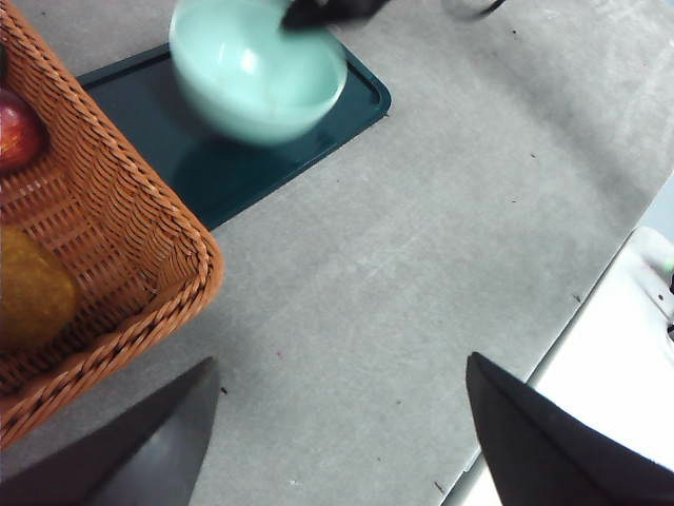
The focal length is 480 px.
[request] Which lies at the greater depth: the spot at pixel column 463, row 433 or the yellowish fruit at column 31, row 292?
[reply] the spot at pixel column 463, row 433
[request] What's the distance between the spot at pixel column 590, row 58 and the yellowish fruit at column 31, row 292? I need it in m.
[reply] about 0.679 metres
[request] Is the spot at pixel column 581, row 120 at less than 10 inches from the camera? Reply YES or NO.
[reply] NO
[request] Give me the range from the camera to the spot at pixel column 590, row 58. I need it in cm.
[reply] about 63.4 centimetres
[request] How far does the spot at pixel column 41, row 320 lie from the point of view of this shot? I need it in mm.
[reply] about 257 millimetres
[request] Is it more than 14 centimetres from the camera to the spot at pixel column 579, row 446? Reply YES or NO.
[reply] NO
